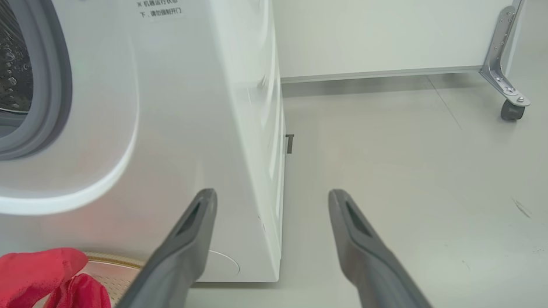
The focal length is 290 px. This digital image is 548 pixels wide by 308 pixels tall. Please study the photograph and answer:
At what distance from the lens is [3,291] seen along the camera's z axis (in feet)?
0.800

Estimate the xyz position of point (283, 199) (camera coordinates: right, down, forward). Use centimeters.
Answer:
(1.9, 9.6, 59.7)

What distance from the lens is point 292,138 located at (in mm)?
788

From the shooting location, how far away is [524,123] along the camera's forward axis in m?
0.723

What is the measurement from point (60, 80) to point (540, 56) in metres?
1.353

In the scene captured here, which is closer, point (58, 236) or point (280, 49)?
point (58, 236)

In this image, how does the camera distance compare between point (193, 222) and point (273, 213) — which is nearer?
point (193, 222)

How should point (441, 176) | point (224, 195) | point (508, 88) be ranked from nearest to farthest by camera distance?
1. point (224, 195)
2. point (441, 176)
3. point (508, 88)

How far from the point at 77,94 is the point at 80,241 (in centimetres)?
21.9

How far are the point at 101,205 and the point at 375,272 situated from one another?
33.2 cm

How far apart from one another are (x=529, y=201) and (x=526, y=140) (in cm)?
20.8

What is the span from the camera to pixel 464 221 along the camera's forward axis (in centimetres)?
51.6

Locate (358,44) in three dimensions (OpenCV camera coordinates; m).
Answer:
(0.225, -0.290, 0.819)

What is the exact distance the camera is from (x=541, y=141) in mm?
666

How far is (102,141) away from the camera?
28.2cm

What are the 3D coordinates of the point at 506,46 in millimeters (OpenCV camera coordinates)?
(602, -277, 787)

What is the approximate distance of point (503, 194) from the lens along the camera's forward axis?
55.7 cm

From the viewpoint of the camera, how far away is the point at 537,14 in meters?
1.363

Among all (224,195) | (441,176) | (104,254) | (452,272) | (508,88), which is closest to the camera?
(224,195)

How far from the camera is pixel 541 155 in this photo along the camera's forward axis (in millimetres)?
629

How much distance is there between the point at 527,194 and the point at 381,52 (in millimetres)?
487

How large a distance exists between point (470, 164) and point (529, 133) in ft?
0.659
